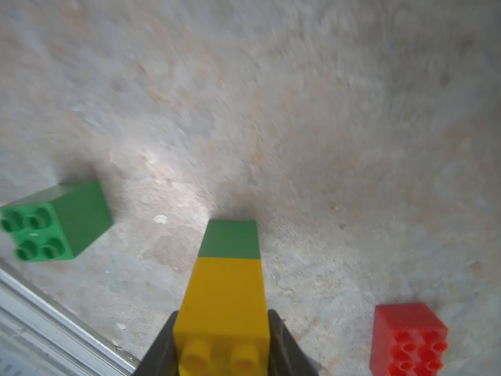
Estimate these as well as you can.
shift to point the fingers at the green end brick at (53,222) (m) = 0.088 left, 0.029 up
